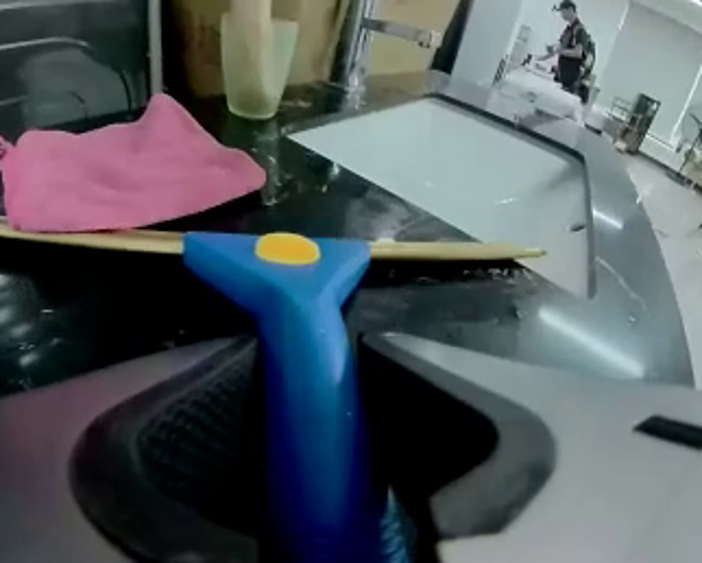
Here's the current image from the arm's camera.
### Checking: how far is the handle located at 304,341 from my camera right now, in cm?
About 10.3 centimetres.

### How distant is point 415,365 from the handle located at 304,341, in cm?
Around 3.4 centimetres, point to point.

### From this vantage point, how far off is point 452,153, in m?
Somewhere near 0.352 metres.

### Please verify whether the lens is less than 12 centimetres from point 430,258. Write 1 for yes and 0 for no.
0

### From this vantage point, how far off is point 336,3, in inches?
Its depth is about 13.7 inches.

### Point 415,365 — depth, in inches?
3.4 inches or so.

